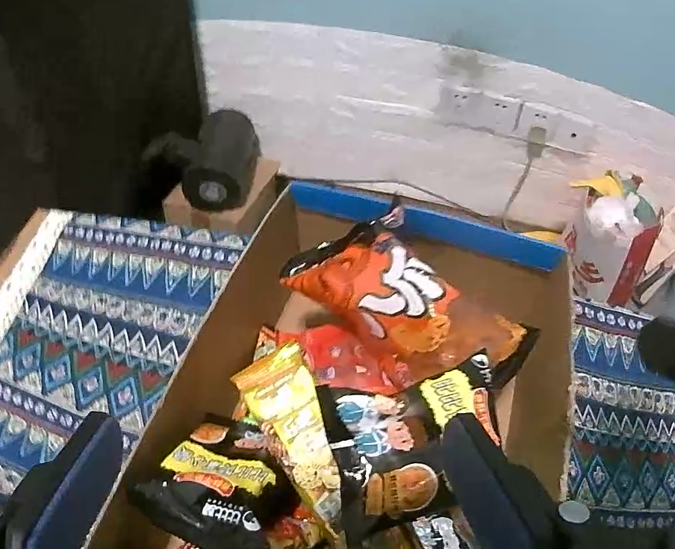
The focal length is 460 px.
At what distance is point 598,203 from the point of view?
30.69 inches

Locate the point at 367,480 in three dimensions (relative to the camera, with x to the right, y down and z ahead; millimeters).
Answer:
(17, 103, 214)

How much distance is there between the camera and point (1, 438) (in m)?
0.301

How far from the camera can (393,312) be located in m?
0.271

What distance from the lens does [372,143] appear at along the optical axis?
0.972 meters

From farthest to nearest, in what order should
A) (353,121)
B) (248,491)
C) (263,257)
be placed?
(353,121) → (263,257) → (248,491)

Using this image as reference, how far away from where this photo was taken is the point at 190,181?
832mm

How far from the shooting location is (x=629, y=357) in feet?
1.309

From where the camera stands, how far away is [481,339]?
0.874ft

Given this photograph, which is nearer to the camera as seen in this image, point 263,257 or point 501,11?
point 263,257

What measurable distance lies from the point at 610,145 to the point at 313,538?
0.956m

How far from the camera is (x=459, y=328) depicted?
0.860 ft

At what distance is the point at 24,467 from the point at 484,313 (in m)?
0.374

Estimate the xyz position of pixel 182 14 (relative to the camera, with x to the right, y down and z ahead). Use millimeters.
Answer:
(-280, -503, 740)

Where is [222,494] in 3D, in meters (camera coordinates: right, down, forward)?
(-0.054, 0.109, 0.202)

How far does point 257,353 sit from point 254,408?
10.2cm

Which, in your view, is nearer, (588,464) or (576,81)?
(588,464)

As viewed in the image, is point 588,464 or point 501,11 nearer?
point 588,464

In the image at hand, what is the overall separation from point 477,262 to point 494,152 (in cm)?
66.9

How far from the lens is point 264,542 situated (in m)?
0.184

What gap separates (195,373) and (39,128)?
45.0 centimetres

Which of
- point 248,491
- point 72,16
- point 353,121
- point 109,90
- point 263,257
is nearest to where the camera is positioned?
point 248,491

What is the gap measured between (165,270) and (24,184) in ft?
1.048
